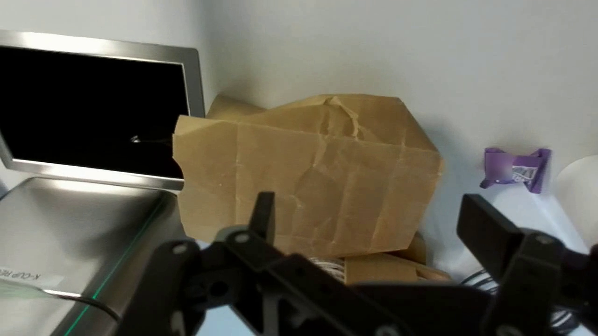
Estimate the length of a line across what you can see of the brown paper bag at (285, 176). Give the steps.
Actual size ≈ 23.8 cm
Edge pixels: (184, 178), (440, 174)
Apparent size = √((440 - 184)² + (178 - 174)²) = 256 px
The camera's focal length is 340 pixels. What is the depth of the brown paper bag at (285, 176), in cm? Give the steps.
Depth = focal length · actual size / apparent size = 340 · 23.8 / 256 = 31.6 cm
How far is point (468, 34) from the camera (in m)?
0.309
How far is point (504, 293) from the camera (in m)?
0.082
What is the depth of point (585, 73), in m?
0.312
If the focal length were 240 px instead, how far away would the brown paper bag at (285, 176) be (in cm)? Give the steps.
Depth = focal length · actual size / apparent size = 240 · 23.8 / 256 = 22.3 cm
